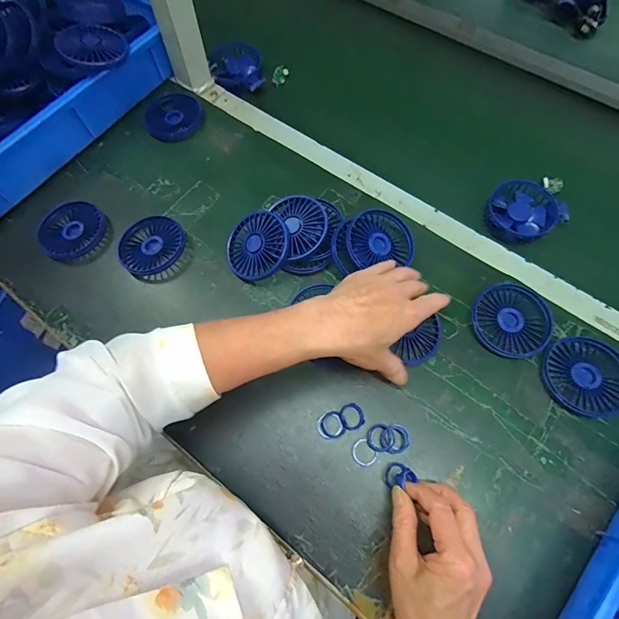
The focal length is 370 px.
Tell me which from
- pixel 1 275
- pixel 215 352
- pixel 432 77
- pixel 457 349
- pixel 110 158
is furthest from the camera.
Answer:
pixel 432 77

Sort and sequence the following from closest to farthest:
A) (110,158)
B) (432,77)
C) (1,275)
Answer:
(1,275), (110,158), (432,77)

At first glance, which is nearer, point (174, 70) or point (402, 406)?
point (402, 406)

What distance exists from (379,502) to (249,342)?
8.66 inches

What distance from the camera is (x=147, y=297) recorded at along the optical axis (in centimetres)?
47.0

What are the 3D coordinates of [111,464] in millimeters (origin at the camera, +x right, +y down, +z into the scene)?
(-135, 106, 252)

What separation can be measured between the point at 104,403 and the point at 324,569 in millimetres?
260

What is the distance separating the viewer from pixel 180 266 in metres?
0.482

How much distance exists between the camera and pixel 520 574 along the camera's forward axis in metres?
0.353

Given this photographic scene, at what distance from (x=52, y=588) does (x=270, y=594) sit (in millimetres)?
142

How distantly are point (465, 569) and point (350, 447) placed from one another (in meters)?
0.142

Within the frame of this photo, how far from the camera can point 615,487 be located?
1.210 ft

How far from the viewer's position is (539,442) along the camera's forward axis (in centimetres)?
39.1

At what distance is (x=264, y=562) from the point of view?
26.4 centimetres

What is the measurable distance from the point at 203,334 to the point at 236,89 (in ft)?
1.601

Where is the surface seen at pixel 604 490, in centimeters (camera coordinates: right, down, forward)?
(29.5, 18.1, 36.9)

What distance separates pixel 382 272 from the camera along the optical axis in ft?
1.246

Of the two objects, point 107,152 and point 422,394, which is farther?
point 107,152

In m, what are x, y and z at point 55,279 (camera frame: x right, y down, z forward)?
(-0.326, -0.039, 0.473)

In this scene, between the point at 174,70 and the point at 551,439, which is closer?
the point at 551,439

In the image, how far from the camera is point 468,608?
29.0 centimetres

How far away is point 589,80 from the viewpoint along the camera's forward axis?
62.3 cm

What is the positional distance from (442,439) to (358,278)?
0.198 m
